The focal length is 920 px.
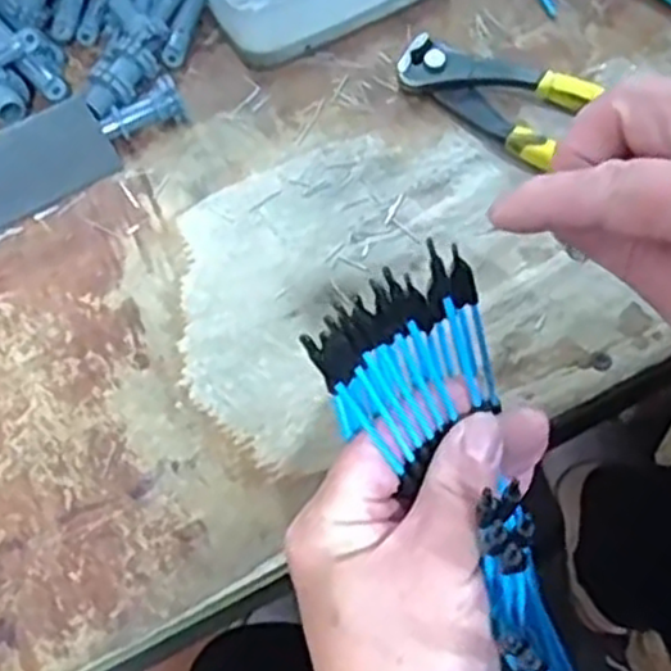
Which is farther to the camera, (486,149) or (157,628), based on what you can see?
(486,149)

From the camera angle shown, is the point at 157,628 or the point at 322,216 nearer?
the point at 157,628

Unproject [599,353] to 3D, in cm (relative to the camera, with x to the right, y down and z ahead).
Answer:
(10.5, 0.7, 36.6)

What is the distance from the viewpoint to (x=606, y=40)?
432 millimetres

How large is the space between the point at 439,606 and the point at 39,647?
15.2 cm

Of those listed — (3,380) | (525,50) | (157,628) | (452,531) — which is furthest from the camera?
(525,50)

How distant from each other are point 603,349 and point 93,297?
8.31 inches

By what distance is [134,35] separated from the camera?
1.390 feet

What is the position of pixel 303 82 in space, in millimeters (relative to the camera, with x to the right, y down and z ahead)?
(-15, -120, 434)

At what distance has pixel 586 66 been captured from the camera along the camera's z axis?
429mm

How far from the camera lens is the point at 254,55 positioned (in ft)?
1.42

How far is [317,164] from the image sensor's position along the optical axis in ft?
1.36

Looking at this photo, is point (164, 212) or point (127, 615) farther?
point (164, 212)

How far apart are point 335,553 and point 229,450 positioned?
0.294 ft

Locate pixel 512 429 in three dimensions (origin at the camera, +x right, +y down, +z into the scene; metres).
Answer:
(0.060, 0.031, 0.312)

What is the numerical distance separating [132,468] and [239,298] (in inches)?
3.22

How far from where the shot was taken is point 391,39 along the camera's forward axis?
1.446 feet

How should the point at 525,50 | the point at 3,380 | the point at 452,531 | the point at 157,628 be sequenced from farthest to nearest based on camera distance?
the point at 525,50 → the point at 3,380 → the point at 157,628 → the point at 452,531

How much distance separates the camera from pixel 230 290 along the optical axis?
38.8 centimetres

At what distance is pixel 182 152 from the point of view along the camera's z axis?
0.42 meters

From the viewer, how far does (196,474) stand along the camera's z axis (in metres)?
0.35

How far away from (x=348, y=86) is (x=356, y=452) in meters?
0.21

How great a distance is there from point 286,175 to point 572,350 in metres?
0.15
